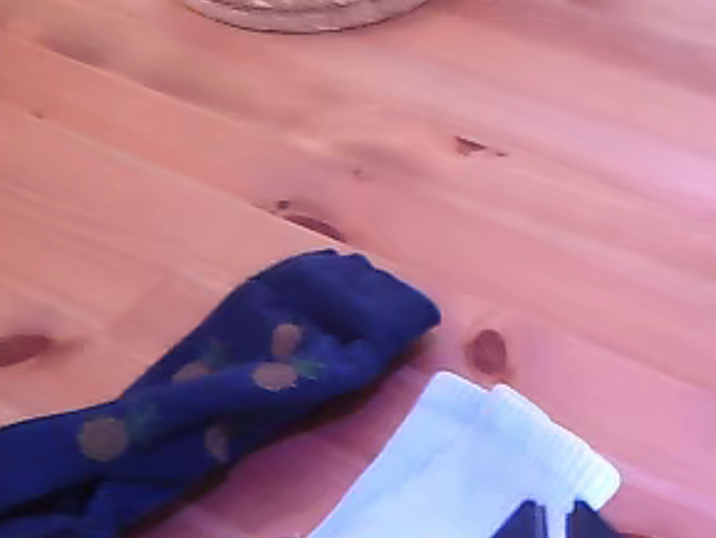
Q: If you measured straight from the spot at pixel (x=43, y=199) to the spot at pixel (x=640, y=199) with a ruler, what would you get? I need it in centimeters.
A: about 27.5cm
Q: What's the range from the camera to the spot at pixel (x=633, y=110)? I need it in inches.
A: about 22.1in
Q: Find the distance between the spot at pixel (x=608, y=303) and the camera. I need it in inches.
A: about 18.2in
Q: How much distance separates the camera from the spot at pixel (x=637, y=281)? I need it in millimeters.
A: about 470mm
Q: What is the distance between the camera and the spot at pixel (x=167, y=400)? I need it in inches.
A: about 15.6in
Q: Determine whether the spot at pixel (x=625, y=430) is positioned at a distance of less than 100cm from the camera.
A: yes
